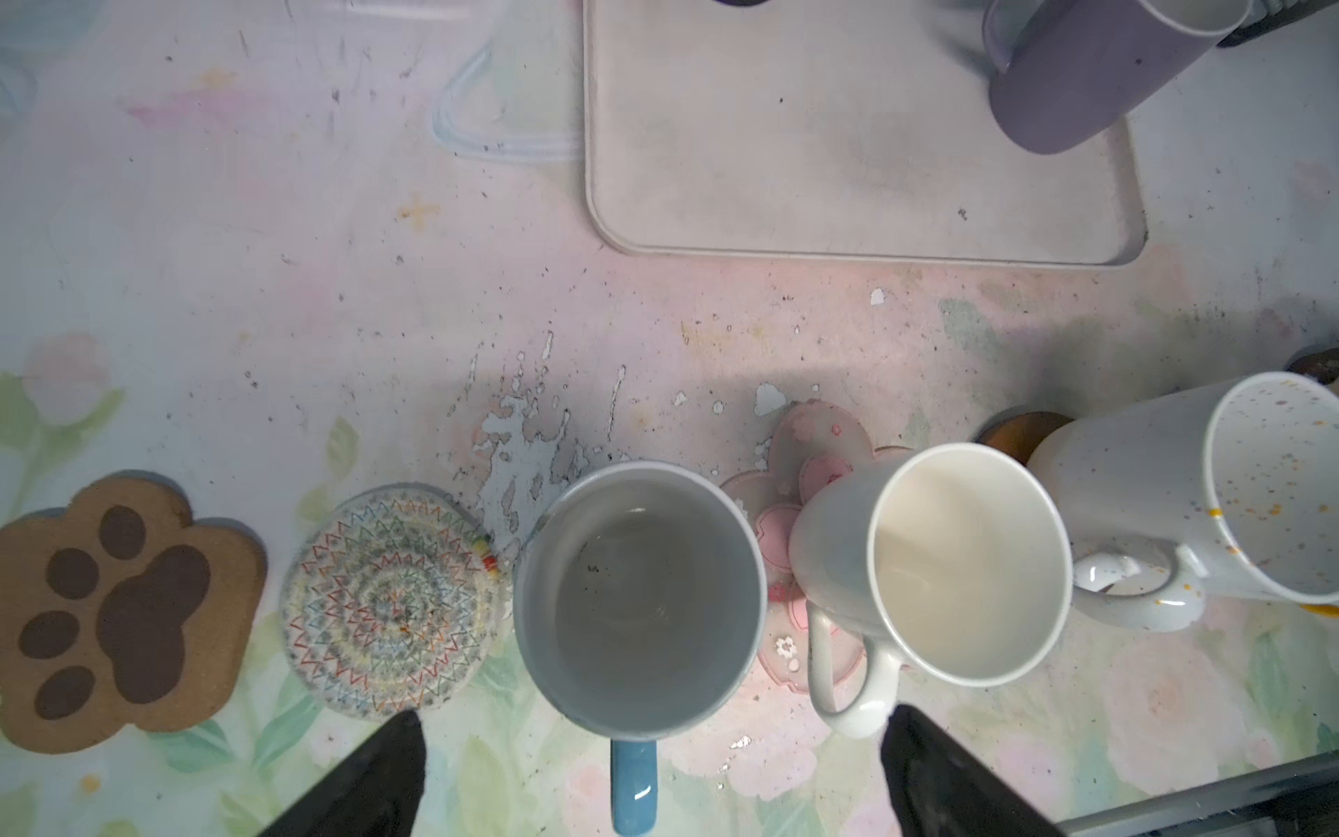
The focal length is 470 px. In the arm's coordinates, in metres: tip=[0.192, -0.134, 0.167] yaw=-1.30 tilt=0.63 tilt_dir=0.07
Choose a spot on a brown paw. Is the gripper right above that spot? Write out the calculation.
Brown paw: at (131, 616)
Spot straight below the gripper: (605, 609)
Error right in the image ≈ -0.220 m
Error up in the image ≈ 0.001 m
Image right, in the arm's axes = (cos(yaw), sin(yaw)) = (cos(-1.30), sin(-1.30)) = (0.267, -0.964)
Image up, in the arm's axes = (-sin(yaw), cos(yaw)) = (0.964, 0.267)
Move = error right × image right + error up × image up = -0.220 × (0.267, -0.964) + 0.001 × (0.964, 0.267) = (-0.058, 0.212) m
Target = tip + move = (0.192, -0.134) + (-0.058, 0.212) = (0.134, 0.078) m
Length of the move = √((-0.058)² + 0.212²) = 0.220 m
Lined up (within 0.02 m)? 0.220 ≥ 0.02, so no
